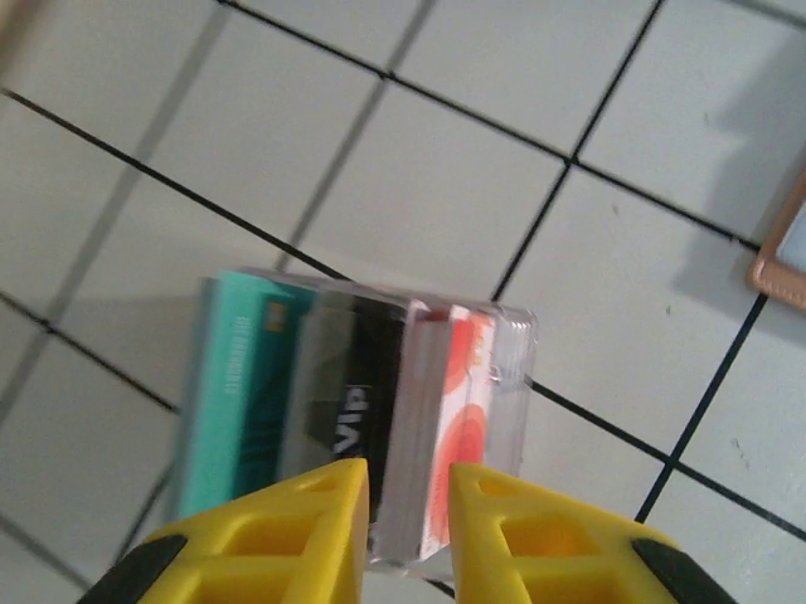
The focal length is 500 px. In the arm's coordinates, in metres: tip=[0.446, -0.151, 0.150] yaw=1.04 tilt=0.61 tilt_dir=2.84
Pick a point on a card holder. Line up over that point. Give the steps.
Card holder: at (776, 273)
Where the gripper would land: (443, 431)
Gap right in the image ≈ 0.138 m
Gap up in the image ≈ 0.061 m
Image right, in the arm's axes = (cos(yaw), sin(yaw)) = (cos(1.04), sin(1.04)) = (0.506, 0.862)
Image up, in the arm's axes = (-sin(yaw), cos(yaw)) = (-0.862, 0.506)
Move = gap right * image right + gap up * image up = 0.138 * (0.506, 0.862) + 0.061 * (-0.862, 0.506) = (0.017, 0.150) m
New position = tip + move = (0.446, -0.151) + (0.017, 0.150) = (0.463, -0.001) m
Length of the move = sqrt(0.017^2 + 0.150^2) = 0.151 m
Lined up already (within 0.02 m)? 0.151 >= 0.02, so no
